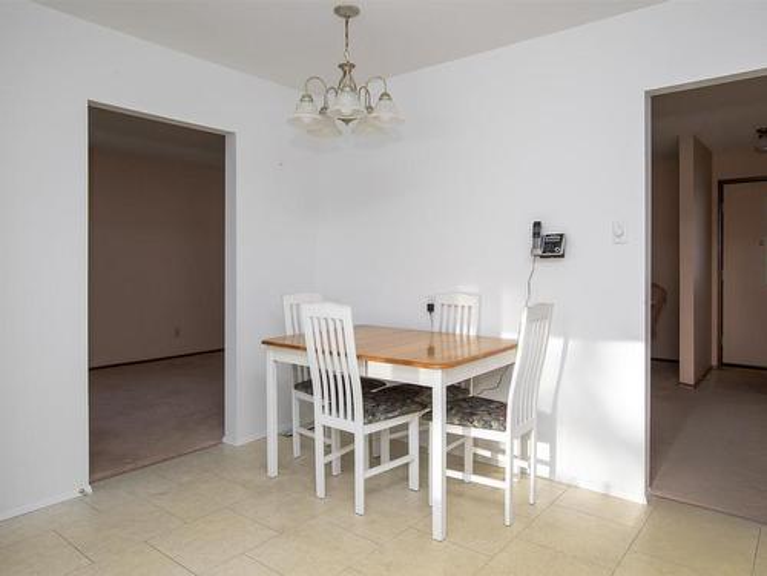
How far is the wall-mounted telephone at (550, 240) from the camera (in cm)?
293.9
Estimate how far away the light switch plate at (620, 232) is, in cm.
274.2
